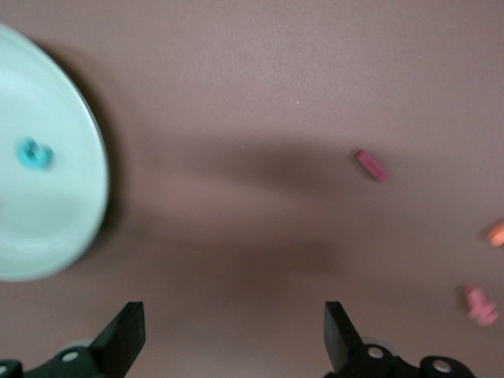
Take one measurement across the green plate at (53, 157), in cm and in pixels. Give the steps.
True span ≈ 16.3 cm
Edges: (54, 61), (54, 272)
Span in pixels = 272 − 61 = 211 px
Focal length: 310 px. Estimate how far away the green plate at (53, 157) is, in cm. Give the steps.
Depth = focal length × true span / span in pixels = 310 × 16.3 / 211 = 23.9 cm
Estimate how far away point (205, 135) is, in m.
0.23
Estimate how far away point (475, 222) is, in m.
0.23
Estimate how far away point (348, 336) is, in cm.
11.6
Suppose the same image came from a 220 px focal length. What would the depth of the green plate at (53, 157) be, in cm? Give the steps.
Depth = focal length × true span / span in pixels = 220 × 16.3 / 211 = 17.0 cm
